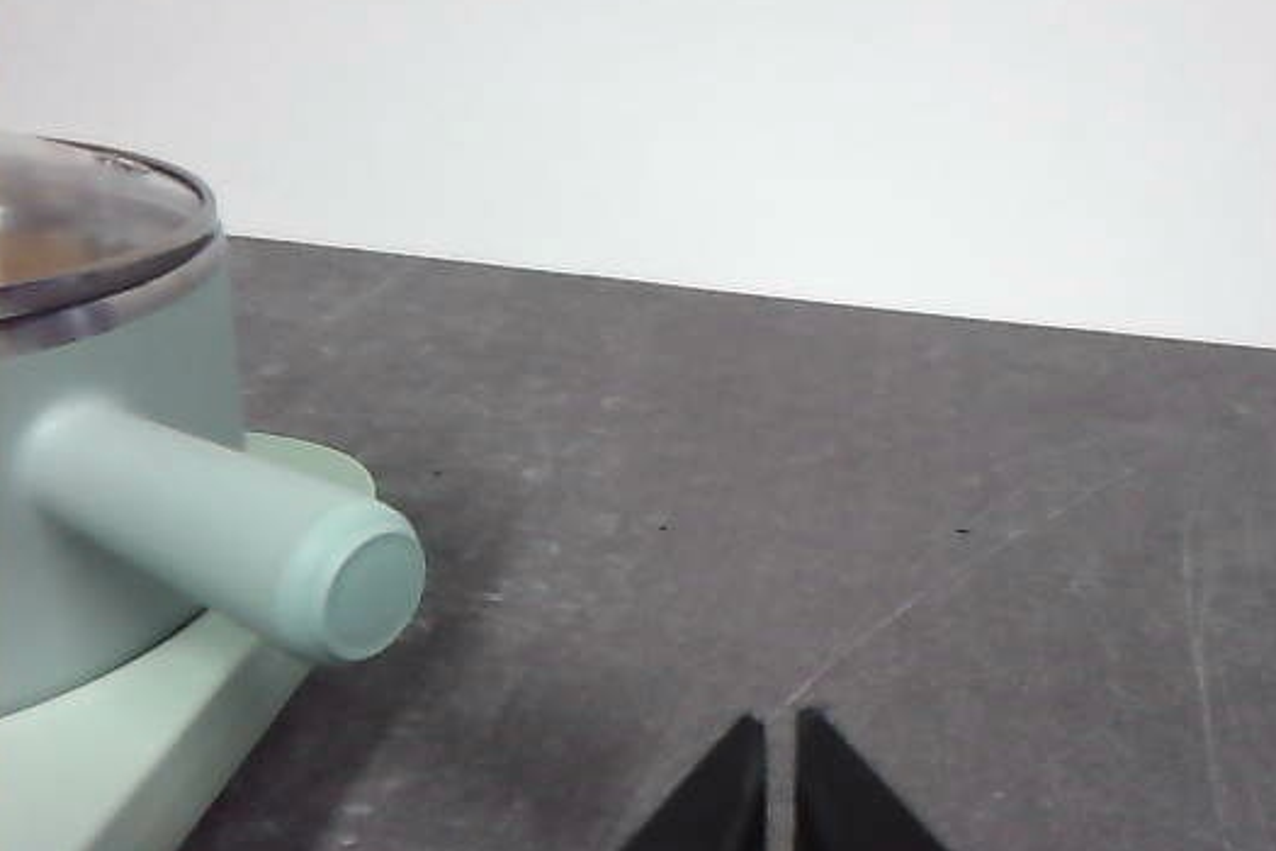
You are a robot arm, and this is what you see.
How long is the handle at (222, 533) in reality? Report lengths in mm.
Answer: 87 mm
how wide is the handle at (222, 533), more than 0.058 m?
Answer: No
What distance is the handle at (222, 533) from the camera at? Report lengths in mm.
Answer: 199 mm
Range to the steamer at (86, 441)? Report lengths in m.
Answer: 0.22 m
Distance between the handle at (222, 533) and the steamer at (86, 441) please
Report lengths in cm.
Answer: 5 cm
